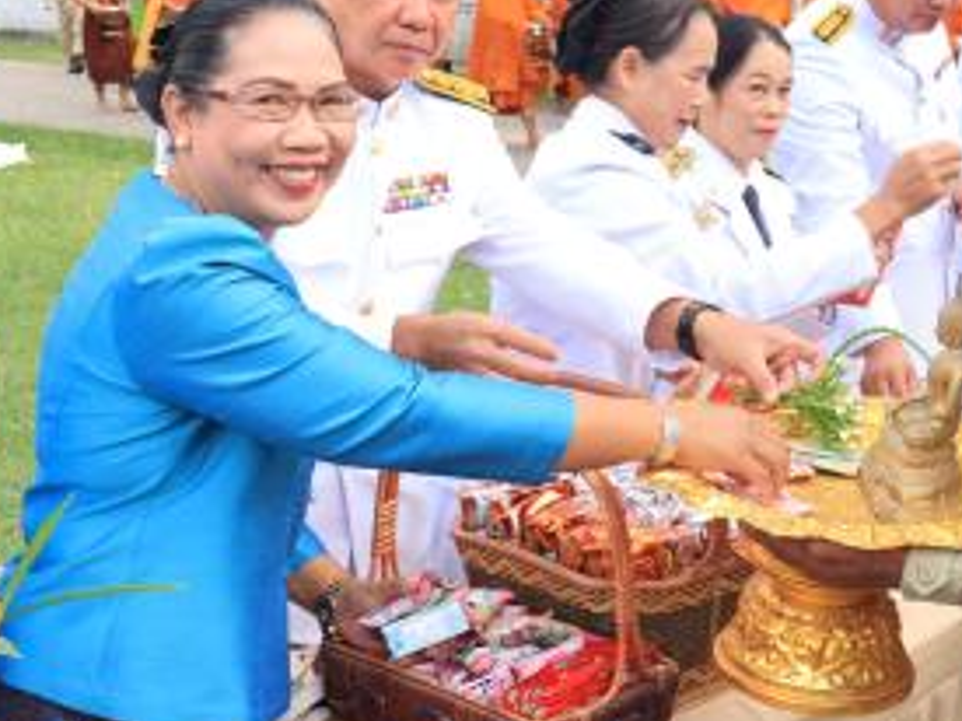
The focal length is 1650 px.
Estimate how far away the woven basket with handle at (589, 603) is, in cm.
207.6
